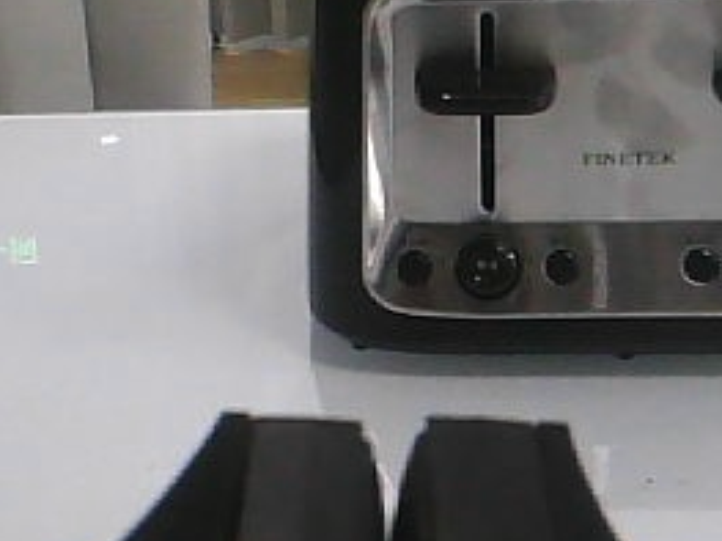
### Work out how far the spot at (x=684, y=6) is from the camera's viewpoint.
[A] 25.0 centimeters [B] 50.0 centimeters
B

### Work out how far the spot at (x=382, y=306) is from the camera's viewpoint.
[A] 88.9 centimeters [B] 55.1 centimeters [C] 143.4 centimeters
B

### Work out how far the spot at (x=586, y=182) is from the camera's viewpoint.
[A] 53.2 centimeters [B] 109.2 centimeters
A

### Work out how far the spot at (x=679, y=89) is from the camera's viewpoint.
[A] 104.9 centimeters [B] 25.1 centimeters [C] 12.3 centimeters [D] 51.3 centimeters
D

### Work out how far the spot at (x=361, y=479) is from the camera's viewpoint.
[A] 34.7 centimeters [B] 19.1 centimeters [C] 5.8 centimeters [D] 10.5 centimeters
D

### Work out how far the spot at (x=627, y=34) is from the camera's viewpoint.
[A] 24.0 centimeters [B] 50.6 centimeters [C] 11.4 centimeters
B

